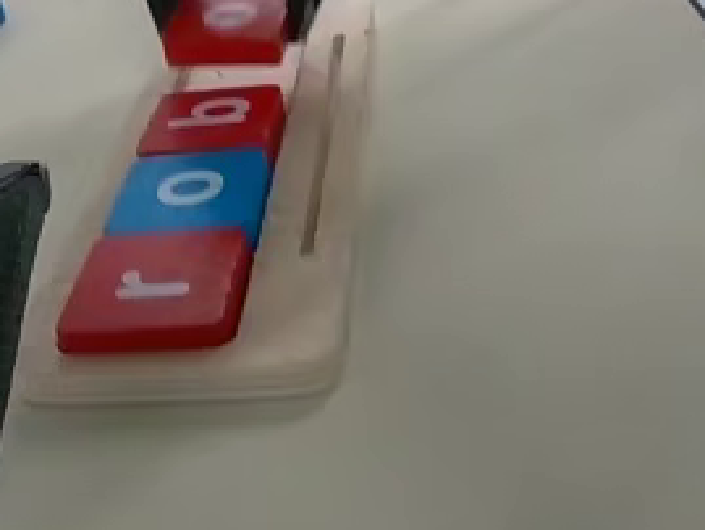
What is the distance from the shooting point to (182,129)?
26.5 cm

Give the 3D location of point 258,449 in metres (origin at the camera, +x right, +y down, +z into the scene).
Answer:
(-0.017, 0.033, 0.189)

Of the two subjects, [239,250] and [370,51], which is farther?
[370,51]

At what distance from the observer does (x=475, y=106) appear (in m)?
0.286

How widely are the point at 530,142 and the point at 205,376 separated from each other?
111 millimetres

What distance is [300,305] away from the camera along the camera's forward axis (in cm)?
21.3

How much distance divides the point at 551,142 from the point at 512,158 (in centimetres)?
1.2

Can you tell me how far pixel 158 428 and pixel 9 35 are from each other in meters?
0.238

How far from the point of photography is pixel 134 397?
0.661ft

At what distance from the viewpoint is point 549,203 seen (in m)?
0.241

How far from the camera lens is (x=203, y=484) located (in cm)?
18.4

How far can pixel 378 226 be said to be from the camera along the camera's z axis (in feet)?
0.798

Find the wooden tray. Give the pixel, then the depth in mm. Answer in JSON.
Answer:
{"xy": [326, 268], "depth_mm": 223}

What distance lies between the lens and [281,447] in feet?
0.620

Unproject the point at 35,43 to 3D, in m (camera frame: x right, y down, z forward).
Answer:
(-0.118, -0.082, 0.371)

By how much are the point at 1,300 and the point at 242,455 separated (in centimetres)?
10.4
